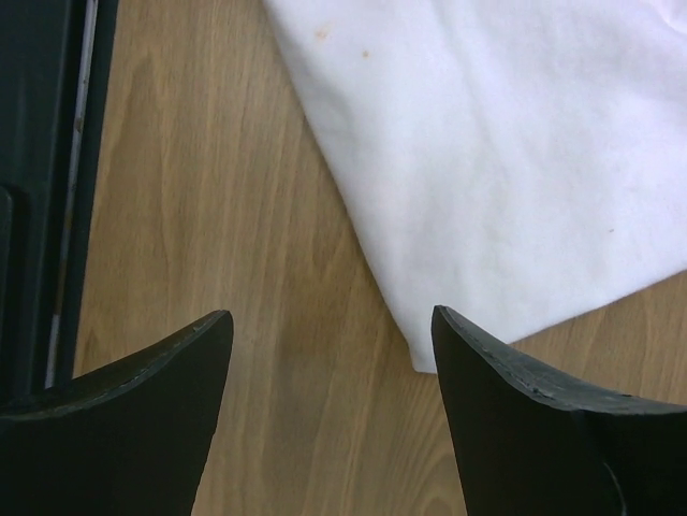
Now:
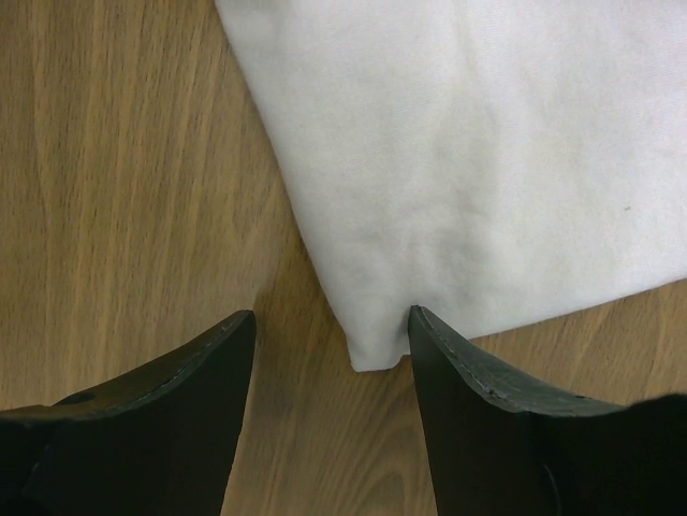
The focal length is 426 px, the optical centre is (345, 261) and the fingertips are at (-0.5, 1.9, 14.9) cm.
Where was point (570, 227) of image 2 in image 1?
[572, 247]
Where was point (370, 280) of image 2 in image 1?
[424, 297]
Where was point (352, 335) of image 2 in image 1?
[411, 342]
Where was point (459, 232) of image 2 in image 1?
[490, 257]
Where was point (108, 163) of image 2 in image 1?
[217, 223]
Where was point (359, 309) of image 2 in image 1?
[416, 320]
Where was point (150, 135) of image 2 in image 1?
[248, 200]
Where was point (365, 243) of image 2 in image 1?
[418, 269]
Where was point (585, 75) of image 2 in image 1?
[569, 139]
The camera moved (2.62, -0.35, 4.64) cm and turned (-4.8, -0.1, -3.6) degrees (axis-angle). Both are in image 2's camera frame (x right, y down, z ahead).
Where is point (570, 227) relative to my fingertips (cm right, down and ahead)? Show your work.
Match in image 1: (572, 247)
Lens distortion: small
Corrected for the turn = (572, 247) rotated by (4.8, 0.1, 3.6) degrees = (576, 226)
Shift in x = 576 - 570 = 6 px, too small to triangulate
Estimated depth ≈ 14.6 cm
Right of the camera = (x - centre x) * depth / focal length = (570 - 345) * 14.6 / 426 = 7.7 cm
Down from the camera = (y - centre y) * depth / focal length = (227 - 261) * 14.6 / 426 = -1.2 cm
Offset = (right, down, depth) - fingertips = (7.7, -1.2, 14.6) - (-0.5, 1.9, 14.9) = (8.2, -3.1, -0.3) cm
Between the fingers? no
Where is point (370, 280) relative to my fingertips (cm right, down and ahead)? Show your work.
Match in image 1: (424, 297)
Lens distortion: small
Corrected for the turn = (424, 297) rotated by (4.8, 0.1, 3.6) degrees = (423, 266)
Shift in x = 423 - 370 = 53 px
Pixels from centre = 423 - 345 = 78 px
Depth = (focal length * move right - pixels from centre * move ahead) / shift = (426 * 2.62 - 78 * 4.64) / 53 = (1116.12 - 361.92) / 53 = 754.2 / 53 = 14.2 cm
Right of the camera = (x - centre x) * depth / focal length = (370 - 345) * 14.2 / 426 = 0.8 cm
Down from the camera = (y - centre y) * depth / focal length = (280 - 261) * 14.2 / 426 = 0.6 cm
Offset = (right, down, depth) - fingertips = (0.8, 0.6, 14.2) - (-0.5, 1.9, 14.9) = (1.3, -1.3, -0.7) cm
Between the fingers? maybe
